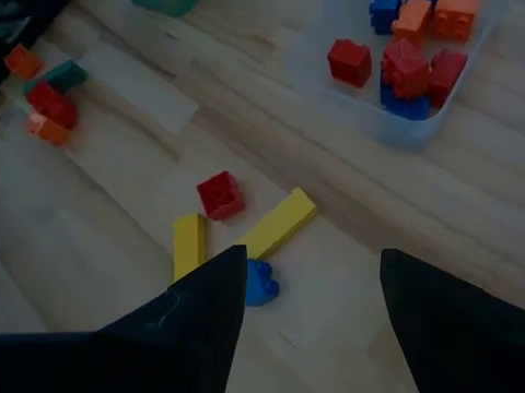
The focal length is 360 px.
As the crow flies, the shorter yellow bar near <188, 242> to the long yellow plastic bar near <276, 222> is 0.08 meters.
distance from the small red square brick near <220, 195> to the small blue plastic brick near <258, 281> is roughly 0.09 meters
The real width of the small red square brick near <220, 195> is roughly 0.04 meters.
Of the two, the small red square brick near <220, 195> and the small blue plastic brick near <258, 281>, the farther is the small red square brick.
